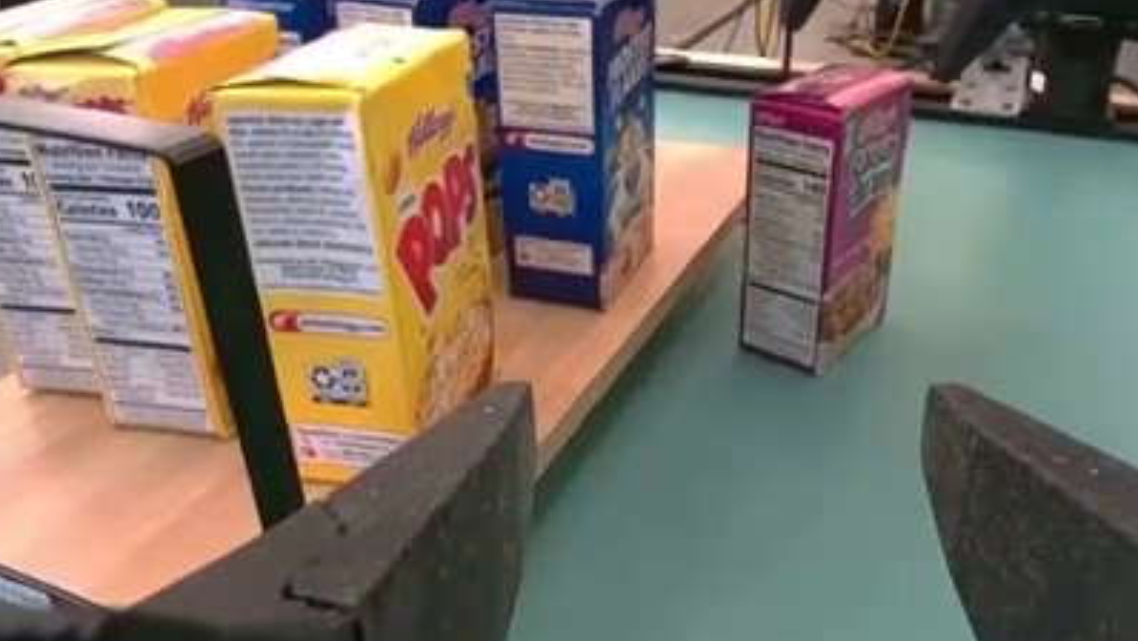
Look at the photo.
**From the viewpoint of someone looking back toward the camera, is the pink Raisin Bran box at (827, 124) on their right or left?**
left

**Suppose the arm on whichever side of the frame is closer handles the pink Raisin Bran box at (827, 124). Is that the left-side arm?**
no

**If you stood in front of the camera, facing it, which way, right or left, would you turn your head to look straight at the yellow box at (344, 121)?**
right

